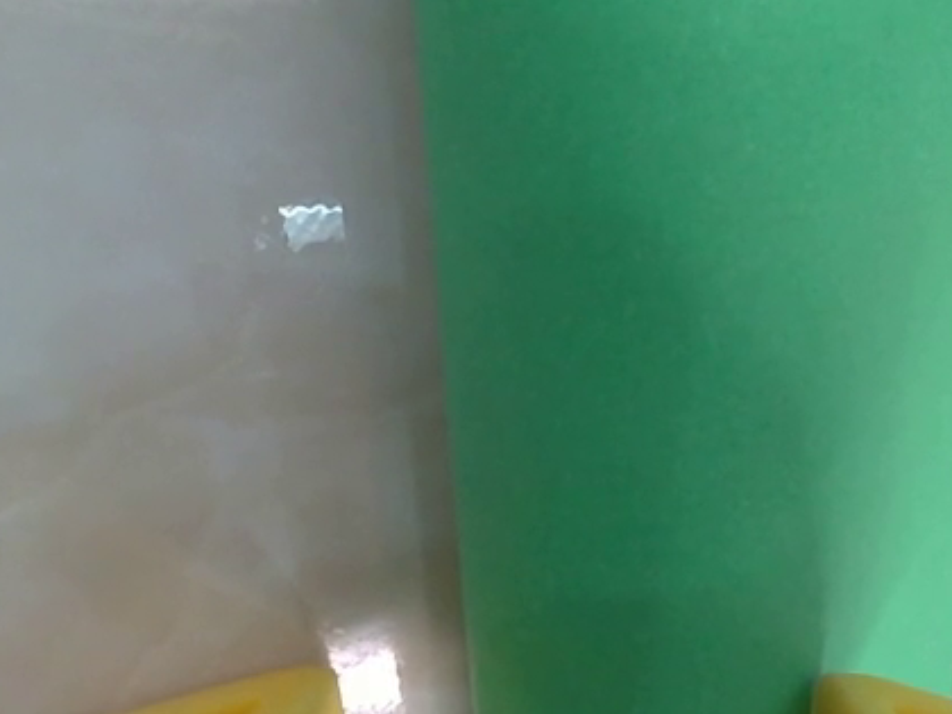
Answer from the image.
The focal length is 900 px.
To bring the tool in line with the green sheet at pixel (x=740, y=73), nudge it right.
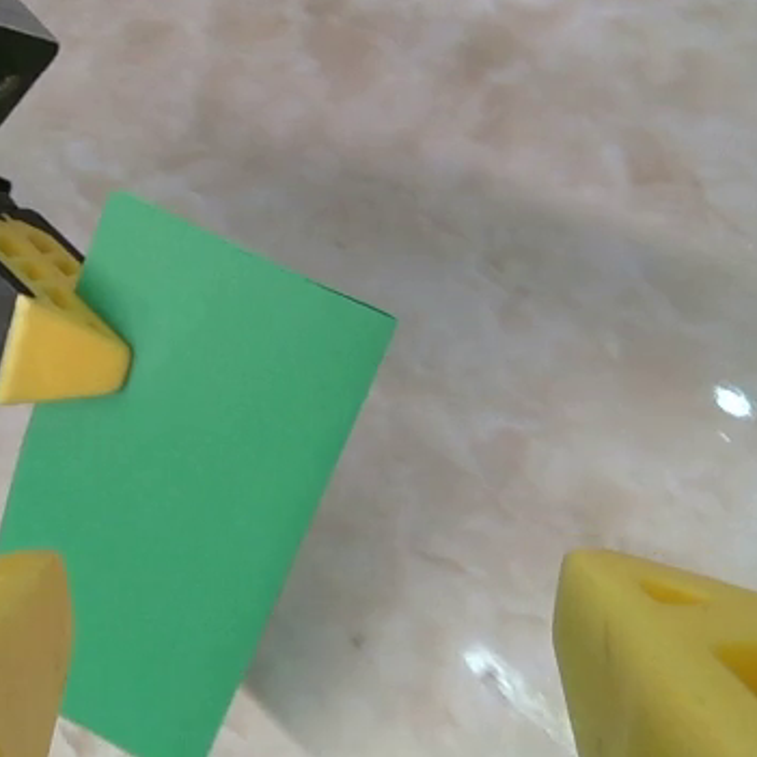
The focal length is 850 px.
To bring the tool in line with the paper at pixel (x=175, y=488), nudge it left.
